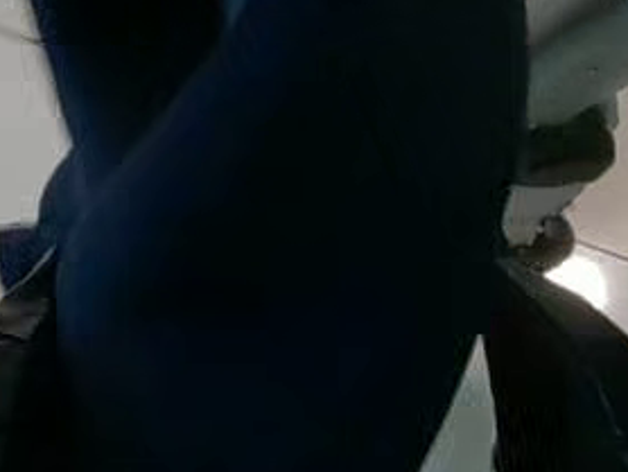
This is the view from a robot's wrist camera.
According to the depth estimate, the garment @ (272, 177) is 71 mm from the camera.
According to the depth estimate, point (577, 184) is 655 mm from the camera.
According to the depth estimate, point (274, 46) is 67 mm from the camera.
